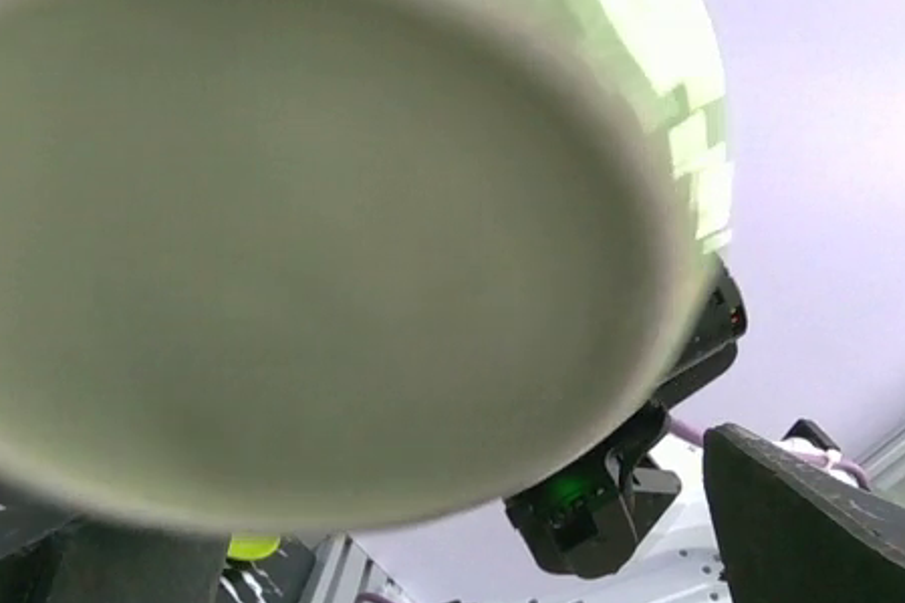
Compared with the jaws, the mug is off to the left.
